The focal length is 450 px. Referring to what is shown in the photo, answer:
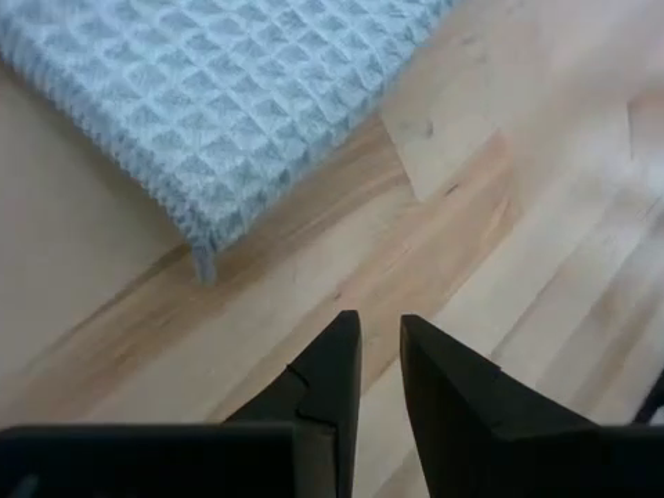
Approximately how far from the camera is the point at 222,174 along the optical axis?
0.09m

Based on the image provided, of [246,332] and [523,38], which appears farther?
[523,38]

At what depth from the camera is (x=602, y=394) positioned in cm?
28.2

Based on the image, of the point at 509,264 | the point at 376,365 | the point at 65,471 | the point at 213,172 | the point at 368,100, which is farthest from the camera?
the point at 509,264

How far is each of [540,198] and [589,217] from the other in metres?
0.05

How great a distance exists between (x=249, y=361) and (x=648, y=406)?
338 mm

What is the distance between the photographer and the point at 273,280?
0.13 m

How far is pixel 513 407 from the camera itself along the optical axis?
0.06 metres

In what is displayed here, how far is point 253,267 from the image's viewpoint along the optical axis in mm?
126

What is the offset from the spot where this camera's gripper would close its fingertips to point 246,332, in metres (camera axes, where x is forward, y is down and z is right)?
(0.020, 0.004, -0.037)

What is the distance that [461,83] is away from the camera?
155mm

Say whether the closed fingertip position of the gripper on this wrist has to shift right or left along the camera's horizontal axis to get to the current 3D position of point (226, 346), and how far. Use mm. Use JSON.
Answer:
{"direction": "left", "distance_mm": 42}

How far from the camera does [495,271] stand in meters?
0.19

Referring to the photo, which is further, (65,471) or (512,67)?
(512,67)

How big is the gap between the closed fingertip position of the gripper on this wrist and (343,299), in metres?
0.04

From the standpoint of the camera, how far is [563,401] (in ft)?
0.83

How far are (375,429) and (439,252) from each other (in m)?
0.07

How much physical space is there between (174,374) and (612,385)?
286 millimetres

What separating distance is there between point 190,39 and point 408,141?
0.08 m

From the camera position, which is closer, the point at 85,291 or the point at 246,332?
the point at 85,291

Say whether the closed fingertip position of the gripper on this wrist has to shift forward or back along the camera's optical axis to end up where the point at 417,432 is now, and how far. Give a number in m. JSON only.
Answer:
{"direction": "back", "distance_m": 0.018}

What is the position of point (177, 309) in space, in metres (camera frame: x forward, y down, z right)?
(0.116, 0.016, -0.040)

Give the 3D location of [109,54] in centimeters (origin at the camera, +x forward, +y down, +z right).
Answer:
(8.7, -3.7, -4.3)

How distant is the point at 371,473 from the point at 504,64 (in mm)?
164

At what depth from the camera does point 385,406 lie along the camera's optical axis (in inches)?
6.62

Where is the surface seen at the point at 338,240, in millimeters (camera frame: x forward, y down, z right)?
(140, -3, 2)

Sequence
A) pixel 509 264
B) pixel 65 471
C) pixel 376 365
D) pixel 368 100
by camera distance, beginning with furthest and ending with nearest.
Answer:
pixel 509 264 > pixel 376 365 > pixel 368 100 > pixel 65 471
